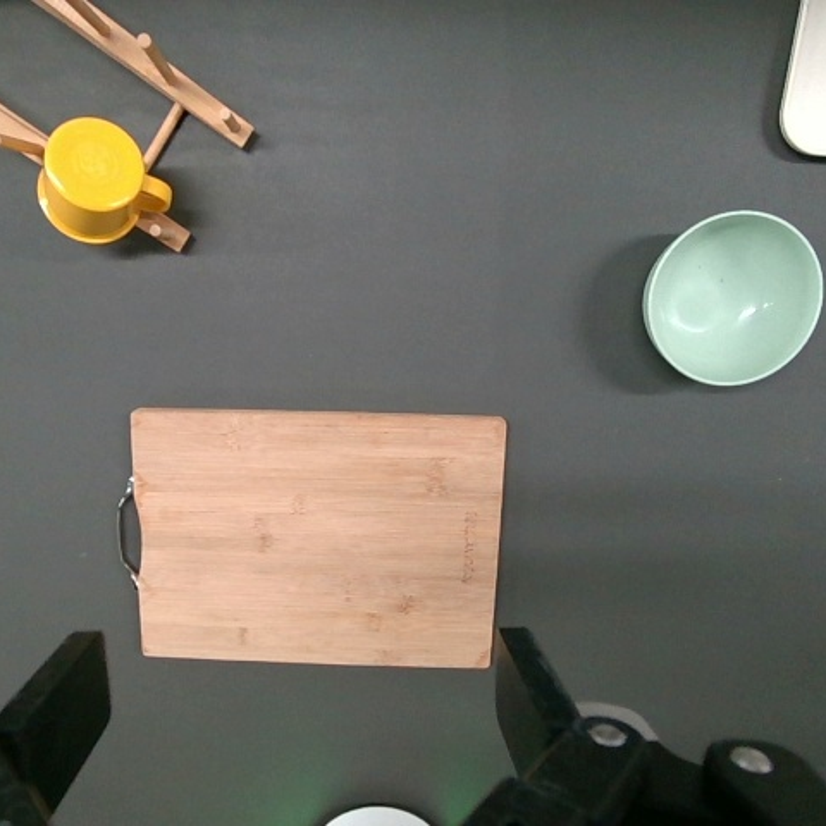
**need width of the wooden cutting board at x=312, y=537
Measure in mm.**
Roughly 324 mm.

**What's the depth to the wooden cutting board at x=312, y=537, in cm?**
Roughly 60.5 cm.

